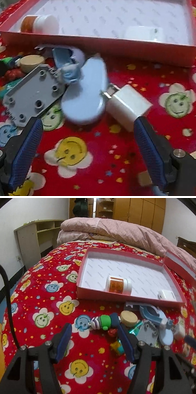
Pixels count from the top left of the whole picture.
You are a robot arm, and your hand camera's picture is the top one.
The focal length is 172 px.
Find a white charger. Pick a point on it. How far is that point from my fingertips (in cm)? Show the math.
Where the fingertips would meet: pixel (90, 122), depth ~ 12.9 cm
White charger: pixel (128, 104), depth ~ 13.3 cm
Forward = object depth - fingertip depth = 13.3 - 12.9 = 0.4 cm
Right of the fingertips ~ 3.0 cm
Down from the fingertips ~ -1.4 cm
Distance = sqrt(forward**2 + right**2 + down**2) = sqrt(0.4**2 + 3.0**2 + (-1.4)**2) = 3.3 cm
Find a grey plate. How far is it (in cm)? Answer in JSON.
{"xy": [33, 96], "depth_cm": 17.3}
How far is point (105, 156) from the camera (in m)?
0.130
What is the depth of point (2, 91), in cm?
18.4
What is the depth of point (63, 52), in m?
0.199
